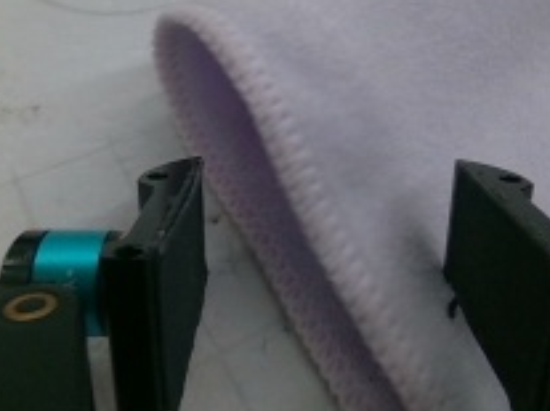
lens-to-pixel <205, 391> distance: 0.099 metres
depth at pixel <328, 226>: 0.084 metres
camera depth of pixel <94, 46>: 0.131 metres
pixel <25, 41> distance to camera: 0.128 metres
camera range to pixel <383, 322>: 0.082 metres
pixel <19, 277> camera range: 0.072 metres
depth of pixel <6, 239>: 0.106 metres
